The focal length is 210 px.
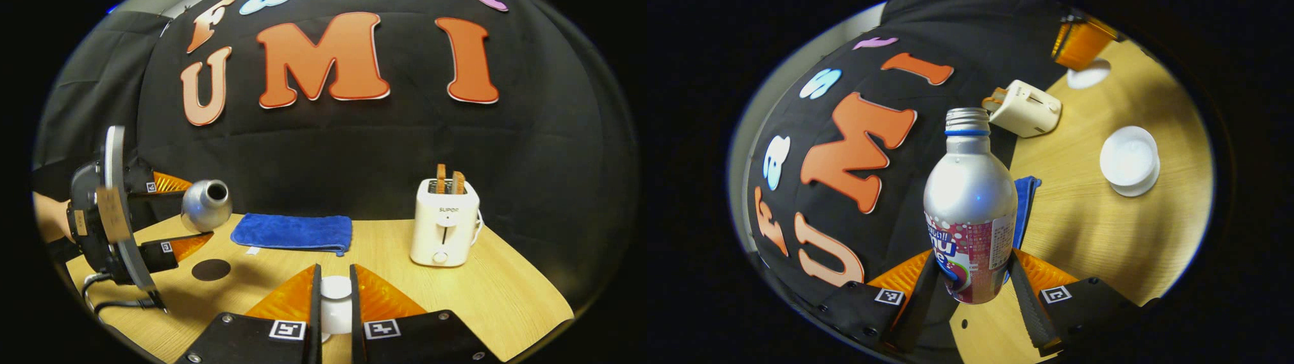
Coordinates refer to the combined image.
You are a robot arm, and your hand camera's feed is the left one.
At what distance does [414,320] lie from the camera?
64 millimetres

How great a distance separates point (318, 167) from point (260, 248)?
299mm

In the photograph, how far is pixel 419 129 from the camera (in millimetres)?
463

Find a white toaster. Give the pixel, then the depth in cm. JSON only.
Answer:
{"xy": [444, 223], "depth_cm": 29.3}

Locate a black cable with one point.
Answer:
[122,304]

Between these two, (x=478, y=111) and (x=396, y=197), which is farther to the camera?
(x=396, y=197)

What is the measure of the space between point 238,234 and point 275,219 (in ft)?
0.44

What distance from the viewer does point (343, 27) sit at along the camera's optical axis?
0.40 meters

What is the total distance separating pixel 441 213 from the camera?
0.30 m

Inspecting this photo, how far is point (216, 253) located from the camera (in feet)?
1.49

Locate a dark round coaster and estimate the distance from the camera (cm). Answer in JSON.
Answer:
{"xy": [211, 271], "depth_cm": 37.3}

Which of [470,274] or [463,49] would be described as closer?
[470,274]

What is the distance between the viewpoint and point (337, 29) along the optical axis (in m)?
0.41

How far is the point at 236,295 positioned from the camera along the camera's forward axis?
0.987ft

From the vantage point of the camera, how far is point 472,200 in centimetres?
28.0

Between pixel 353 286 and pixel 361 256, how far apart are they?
0.34 meters

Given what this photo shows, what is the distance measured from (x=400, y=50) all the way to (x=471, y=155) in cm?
36.8

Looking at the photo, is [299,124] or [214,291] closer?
[214,291]

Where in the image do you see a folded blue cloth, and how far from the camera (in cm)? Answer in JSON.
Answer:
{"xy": [293, 231], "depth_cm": 54.0}

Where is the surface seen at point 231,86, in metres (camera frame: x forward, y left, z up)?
(0.555, 0.308, 0.354)

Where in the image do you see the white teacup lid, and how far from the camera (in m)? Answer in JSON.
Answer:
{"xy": [337, 287], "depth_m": 0.119}

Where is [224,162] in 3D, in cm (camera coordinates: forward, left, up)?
(66.4, 35.4, 7.6)
